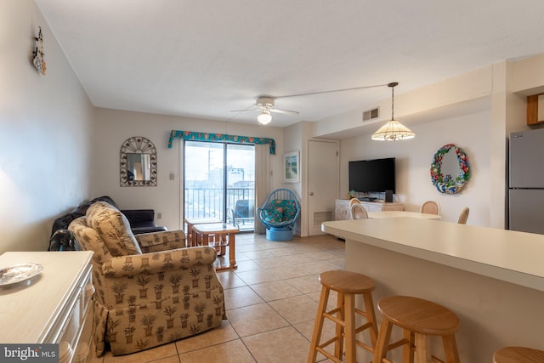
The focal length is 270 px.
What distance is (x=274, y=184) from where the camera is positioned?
20.4 ft

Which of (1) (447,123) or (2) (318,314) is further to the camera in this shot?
(1) (447,123)

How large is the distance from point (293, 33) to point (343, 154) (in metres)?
4.01

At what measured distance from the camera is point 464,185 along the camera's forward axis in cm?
379

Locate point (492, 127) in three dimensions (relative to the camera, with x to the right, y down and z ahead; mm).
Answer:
(2358, -582, 2898)

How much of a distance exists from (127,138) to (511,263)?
5331 millimetres

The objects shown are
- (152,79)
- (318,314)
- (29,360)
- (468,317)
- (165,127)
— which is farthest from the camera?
(165,127)

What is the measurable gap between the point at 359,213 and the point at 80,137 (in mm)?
3803

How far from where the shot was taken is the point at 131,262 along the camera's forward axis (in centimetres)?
187

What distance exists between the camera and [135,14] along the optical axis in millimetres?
2053

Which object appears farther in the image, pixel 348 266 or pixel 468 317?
pixel 348 266

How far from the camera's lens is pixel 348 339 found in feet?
4.56

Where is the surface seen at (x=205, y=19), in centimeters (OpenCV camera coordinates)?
(-52, -127, 212)

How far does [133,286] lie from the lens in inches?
76.0

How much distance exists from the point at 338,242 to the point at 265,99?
3004 mm

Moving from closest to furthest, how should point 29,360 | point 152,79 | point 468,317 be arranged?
point 29,360, point 468,317, point 152,79

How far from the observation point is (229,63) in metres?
2.87

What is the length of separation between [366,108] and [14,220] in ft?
14.3

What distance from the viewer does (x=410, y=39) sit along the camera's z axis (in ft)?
7.76

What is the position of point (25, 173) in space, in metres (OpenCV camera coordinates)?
(-1.59, -0.05, 1.74)

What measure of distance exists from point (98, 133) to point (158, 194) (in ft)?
4.70

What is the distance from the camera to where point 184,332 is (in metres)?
2.07

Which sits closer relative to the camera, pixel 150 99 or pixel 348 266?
pixel 348 266
